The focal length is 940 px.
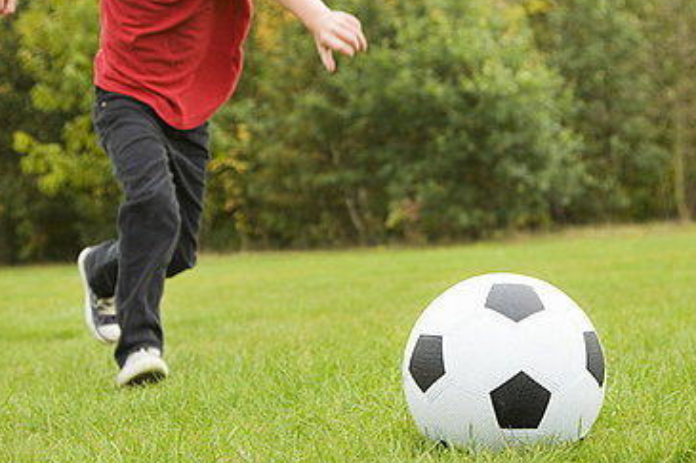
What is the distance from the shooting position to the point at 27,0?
95.6ft

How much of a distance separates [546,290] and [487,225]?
76.6 feet

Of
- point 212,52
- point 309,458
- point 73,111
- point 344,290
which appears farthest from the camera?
point 73,111

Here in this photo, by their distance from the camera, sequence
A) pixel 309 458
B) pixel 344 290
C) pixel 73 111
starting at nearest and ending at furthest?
1. pixel 309 458
2. pixel 344 290
3. pixel 73 111

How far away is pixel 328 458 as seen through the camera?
8.63ft

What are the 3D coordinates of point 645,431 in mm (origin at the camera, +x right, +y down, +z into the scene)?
(908, 611, 2870)

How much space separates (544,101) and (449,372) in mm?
23066

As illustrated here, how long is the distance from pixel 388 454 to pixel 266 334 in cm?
376

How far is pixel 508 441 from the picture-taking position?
9.13 ft

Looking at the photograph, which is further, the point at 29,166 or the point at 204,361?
the point at 29,166

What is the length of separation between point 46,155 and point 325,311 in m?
21.5

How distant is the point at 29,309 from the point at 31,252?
78.8ft

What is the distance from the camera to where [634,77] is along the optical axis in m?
28.9

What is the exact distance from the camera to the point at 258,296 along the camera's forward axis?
10612 millimetres

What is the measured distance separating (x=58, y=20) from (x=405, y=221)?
11.7 m

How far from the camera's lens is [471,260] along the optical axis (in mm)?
16005

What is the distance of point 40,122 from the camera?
29.1 metres

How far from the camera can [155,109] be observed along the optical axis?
437 centimetres

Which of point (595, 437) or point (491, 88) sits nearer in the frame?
point (595, 437)

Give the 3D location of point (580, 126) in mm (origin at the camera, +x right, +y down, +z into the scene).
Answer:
(7303, -3292, 29548)

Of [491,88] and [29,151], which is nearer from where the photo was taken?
[491,88]

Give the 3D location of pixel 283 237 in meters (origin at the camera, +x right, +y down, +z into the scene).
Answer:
(-2.05, 0.18, 29.70)

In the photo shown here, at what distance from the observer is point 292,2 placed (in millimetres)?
3713
